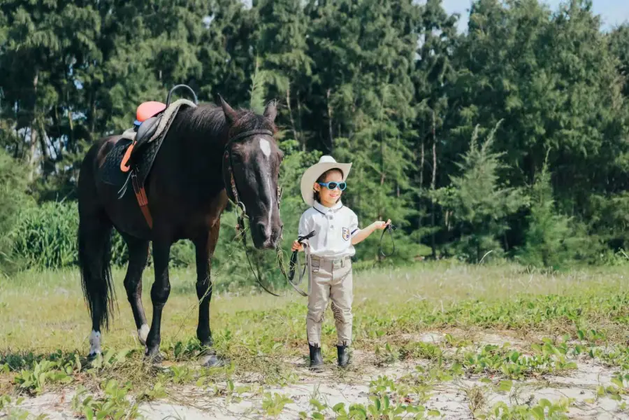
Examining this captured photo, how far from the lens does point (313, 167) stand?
475 cm

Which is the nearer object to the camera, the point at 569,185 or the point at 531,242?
the point at 531,242

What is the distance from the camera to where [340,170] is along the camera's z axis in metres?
4.85

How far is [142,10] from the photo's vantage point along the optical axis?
2692 centimetres

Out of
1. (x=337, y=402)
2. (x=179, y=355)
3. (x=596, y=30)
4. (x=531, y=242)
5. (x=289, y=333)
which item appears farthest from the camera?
(x=596, y=30)

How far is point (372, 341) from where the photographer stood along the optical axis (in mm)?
5992

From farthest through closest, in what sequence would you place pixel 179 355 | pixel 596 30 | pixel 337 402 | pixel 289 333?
pixel 596 30
pixel 289 333
pixel 179 355
pixel 337 402

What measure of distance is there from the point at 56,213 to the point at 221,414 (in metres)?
16.4

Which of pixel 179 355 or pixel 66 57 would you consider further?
pixel 66 57

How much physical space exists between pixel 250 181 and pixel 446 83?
28102 millimetres

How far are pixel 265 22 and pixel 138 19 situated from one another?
5.89m

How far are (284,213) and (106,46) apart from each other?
18.2m

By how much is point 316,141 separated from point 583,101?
13110 millimetres

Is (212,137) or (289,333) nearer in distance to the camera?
(212,137)

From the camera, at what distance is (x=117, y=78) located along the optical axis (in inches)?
985

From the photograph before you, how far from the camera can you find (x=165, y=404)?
12.8 ft

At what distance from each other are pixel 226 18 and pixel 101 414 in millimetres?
29308

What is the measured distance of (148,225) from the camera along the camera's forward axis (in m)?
5.11

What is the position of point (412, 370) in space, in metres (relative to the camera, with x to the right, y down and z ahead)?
(0.81, 1.32, 4.89)

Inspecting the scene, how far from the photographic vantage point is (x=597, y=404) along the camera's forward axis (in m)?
4.02

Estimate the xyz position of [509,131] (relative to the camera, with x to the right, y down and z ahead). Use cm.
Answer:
(788, -315, 2411)

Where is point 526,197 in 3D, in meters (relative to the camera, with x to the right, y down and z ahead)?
(6.46, -0.39, 18.16)

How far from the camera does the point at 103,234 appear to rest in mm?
6031
